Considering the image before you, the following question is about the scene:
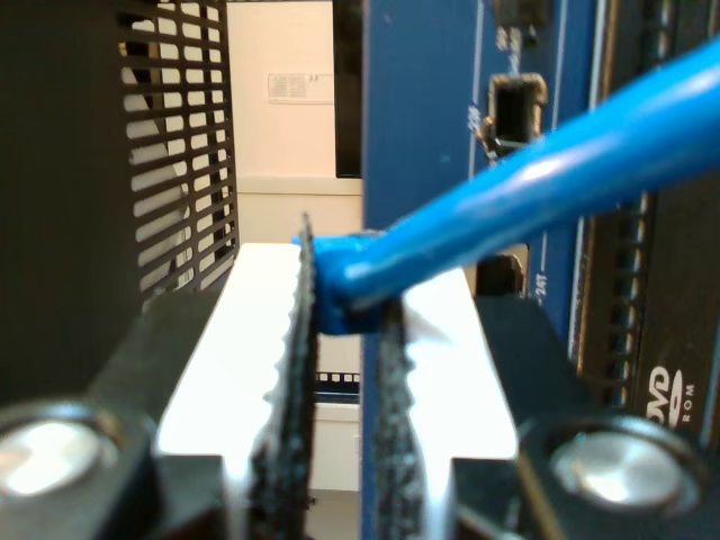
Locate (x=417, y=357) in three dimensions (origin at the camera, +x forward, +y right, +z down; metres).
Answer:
(0.081, 0.006, 0.011)

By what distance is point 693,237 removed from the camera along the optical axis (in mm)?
128

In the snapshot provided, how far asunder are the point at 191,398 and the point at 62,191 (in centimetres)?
28.0

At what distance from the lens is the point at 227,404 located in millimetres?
72

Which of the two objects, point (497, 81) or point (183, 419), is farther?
point (497, 81)

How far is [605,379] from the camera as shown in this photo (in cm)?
13.7

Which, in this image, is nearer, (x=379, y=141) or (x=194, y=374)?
(x=194, y=374)

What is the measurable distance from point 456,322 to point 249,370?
0.091 feet

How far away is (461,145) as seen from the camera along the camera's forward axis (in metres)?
0.14

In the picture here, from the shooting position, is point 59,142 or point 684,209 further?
point 59,142

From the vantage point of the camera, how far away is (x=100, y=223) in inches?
13.90

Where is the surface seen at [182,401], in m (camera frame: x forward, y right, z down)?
(0.073, -0.020, 0.014)

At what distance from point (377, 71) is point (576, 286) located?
0.06 metres

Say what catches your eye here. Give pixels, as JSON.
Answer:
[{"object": "cable", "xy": [540, 169]}]

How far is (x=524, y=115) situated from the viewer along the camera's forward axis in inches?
5.46

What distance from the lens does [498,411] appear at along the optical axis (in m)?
0.07

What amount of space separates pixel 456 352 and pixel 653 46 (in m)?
0.08

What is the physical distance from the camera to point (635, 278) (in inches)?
5.19
